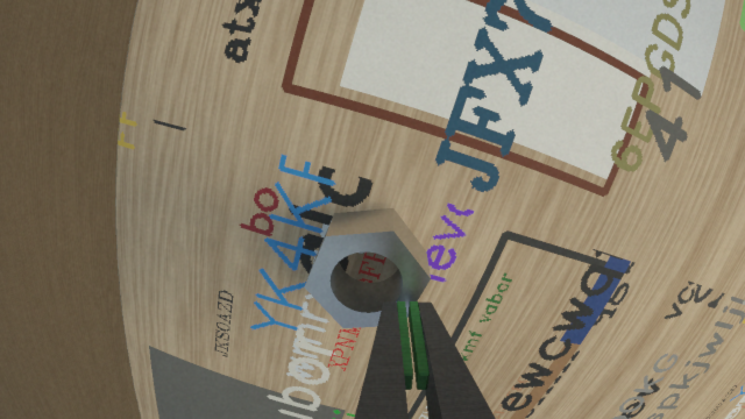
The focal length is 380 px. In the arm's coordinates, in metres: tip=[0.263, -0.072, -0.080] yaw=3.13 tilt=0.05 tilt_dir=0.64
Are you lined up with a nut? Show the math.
Nut: pixel (363, 296)
Spot straight below the gripper: (406, 301)
Gap right in the picture ≈ -0.013 m
Gap up in the picture ≈ -0.004 m
Picture right, in the arm's axes = (cos(yaw), sin(yaw)) = (cos(3.13), sin(3.13)) = (-1.000, 0.012)
Picture up, in the arm's axes = (-sin(yaw), cos(yaw)) = (-0.012, -1.000)
Move = gap right × picture right + gap up × picture up = -0.013 × (-1.000, 0.012) + (-0.004) × (-0.012, -1.000) = (0.013, 0.004) m
Target = tip + move = (0.263, -0.072) + (0.013, 0.004) = (0.276, -0.068) m
Length of the move = √(0.013² + 0.004²) = 0.014 m
Lined up (within 0.02 m)? 0.014 < 0.02, so yes
